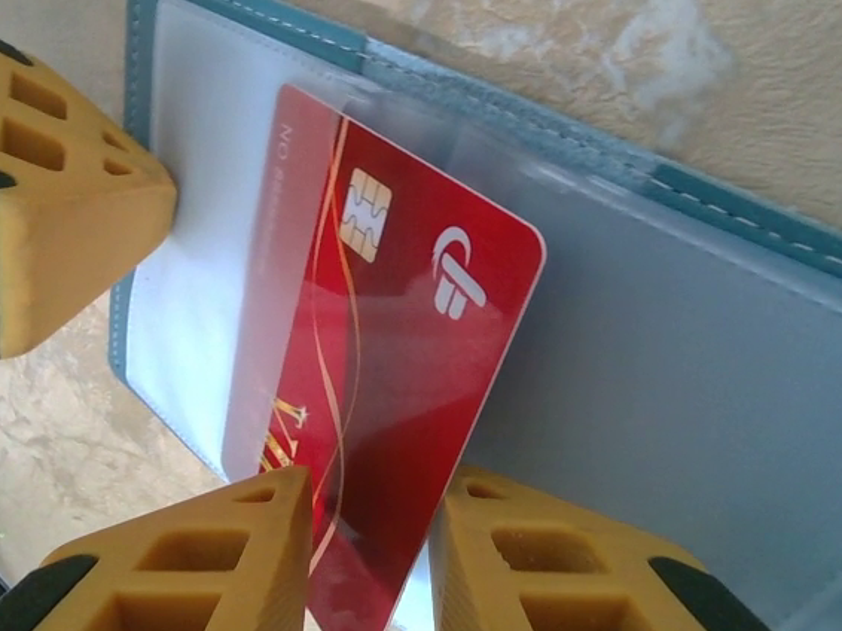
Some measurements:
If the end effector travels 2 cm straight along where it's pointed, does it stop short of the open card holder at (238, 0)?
yes
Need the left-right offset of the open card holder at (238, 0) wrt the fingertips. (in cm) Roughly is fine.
2 left
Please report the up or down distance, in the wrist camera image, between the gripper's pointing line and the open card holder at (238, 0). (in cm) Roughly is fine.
7 up
